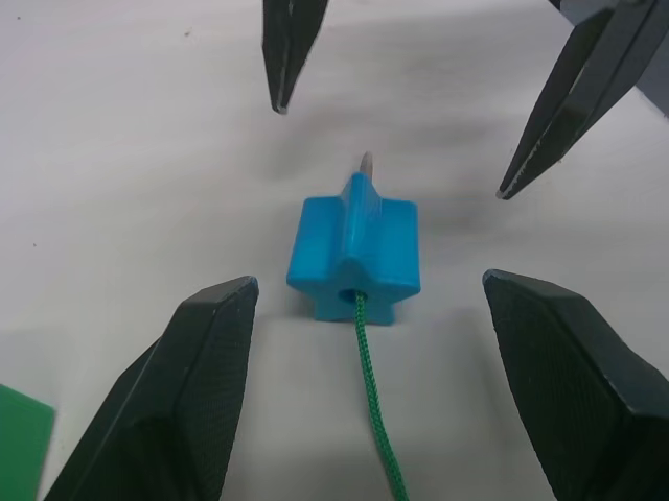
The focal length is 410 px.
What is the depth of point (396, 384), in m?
0.103
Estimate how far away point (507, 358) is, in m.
0.093
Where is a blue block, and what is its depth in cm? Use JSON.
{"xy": [355, 249], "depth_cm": 9.5}
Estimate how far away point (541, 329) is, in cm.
7.4
